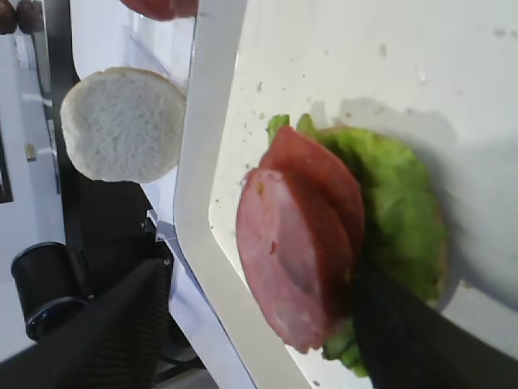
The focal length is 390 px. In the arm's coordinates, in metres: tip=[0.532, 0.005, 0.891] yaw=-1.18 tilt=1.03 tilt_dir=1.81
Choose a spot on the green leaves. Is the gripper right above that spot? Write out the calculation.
Green leaves: at (396, 211)
Going straight down, the gripper lands at: (301, 279)
Error right in the picture ≈ 0.014 m
Error up in the picture ≈ 0.023 m
Picture right, in the arm's axes = (cos(yaw), sin(yaw)) = (cos(-1.18), sin(-1.18)) = (0.381, -0.925)
Picture up, in the arm's axes = (-sin(yaw), cos(yaw)) = (0.925, 0.381)
Move = error right × picture right + error up × picture up = 0.014 × (0.381, -0.925) + 0.023 × (0.925, 0.381) = (0.027, -0.004) m
Goal = tip + move = (0.532, 0.005) + (0.027, -0.004) = (0.559, 0.001) m
Distance to move = √(0.027² + (-0.004)²) = 0.027 m
Lined up (within 0.02 m)? 0.027 ≥ 0.02, so no
